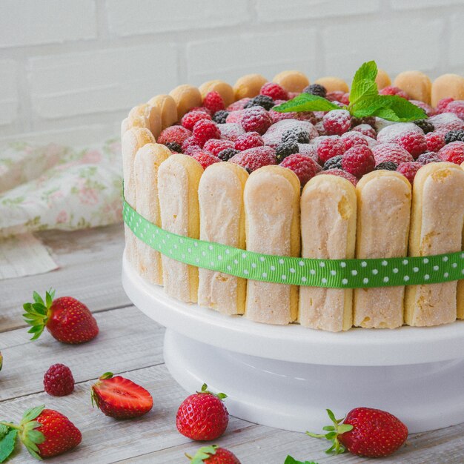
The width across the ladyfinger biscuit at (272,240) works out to 26 millimeters.
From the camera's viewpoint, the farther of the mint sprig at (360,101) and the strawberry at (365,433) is the mint sprig.
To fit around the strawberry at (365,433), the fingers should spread 24 millimeters.
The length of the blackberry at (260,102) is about 19 millimeters.
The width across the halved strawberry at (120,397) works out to 22 millimeters.
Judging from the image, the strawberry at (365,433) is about 51 millimeters long.
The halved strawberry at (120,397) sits 635 millimeters from the camera.
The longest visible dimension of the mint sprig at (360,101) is 89 millimeters.
